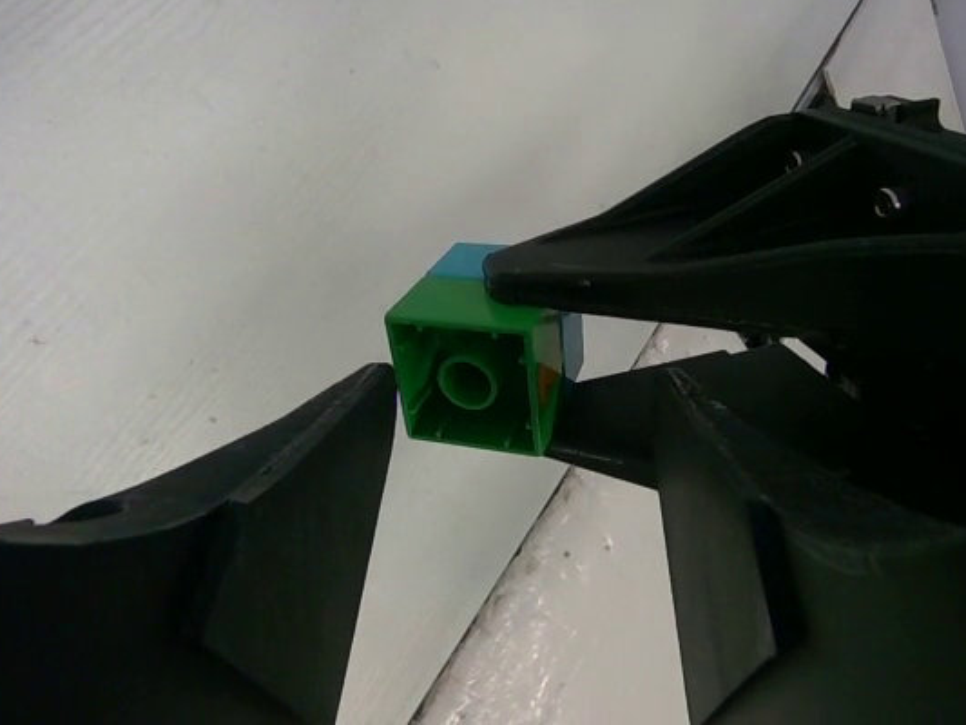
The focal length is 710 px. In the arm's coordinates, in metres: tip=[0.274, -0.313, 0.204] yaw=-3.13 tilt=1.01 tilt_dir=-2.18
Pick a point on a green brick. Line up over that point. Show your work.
Green brick: pixel (477, 363)
Going straight down, the gripper lands at: (519, 381)
Offset right in the image: about -0.010 m
Offset up in the image: about 0.005 m
Image right, in the arm's axes = (cos(yaw), sin(yaw)) = (cos(-3.13), sin(-3.13)) = (-1.000, -0.012)
Image up, in the arm's axes = (-sin(yaw), cos(yaw)) = (0.012, -1.000)
Move = offset right * image right + offset up * image up = -0.010 * (-1.000, -0.012) + 0.005 * (0.012, -1.000) = (0.010, -0.005) m
Target = tip + move = (0.274, -0.313) + (0.010, -0.005) = (0.284, -0.318) m
Length of the move = sqrt(0.010^2 + (-0.005)^2) = 0.011 m
Lined up before the move (within 0.02 m)? 0.011 < 0.02, so yes
